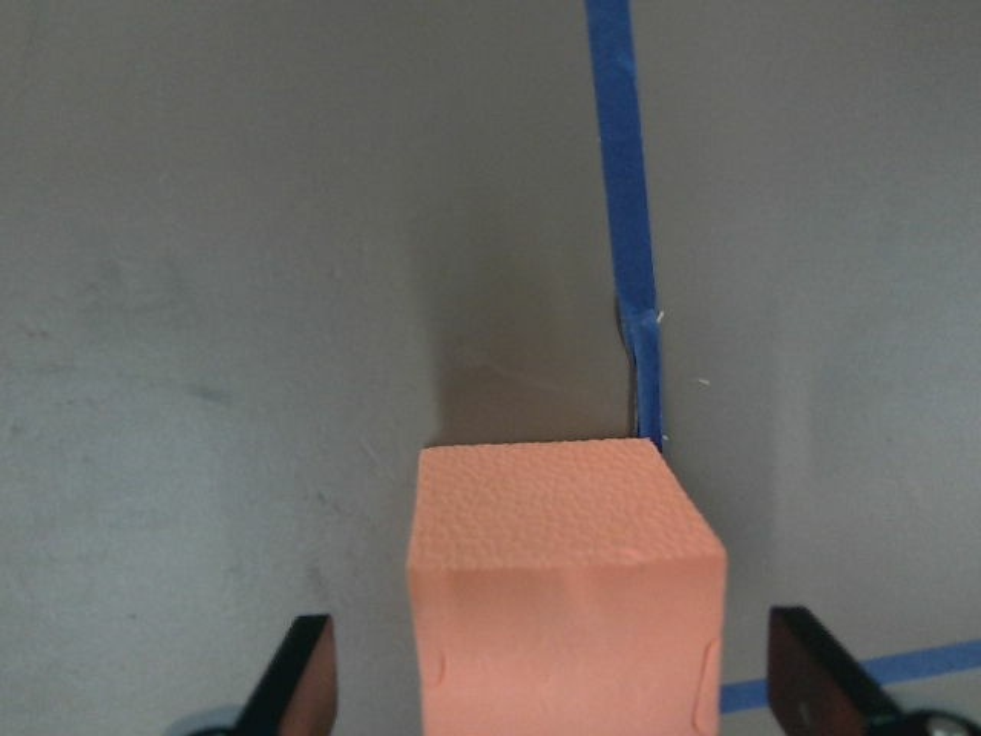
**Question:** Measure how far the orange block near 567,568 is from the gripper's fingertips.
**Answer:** 40 millimetres

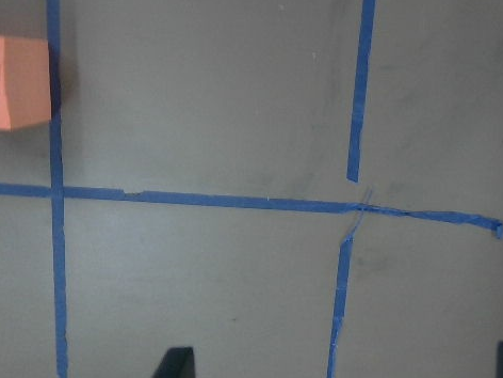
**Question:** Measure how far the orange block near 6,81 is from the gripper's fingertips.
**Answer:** 302 millimetres

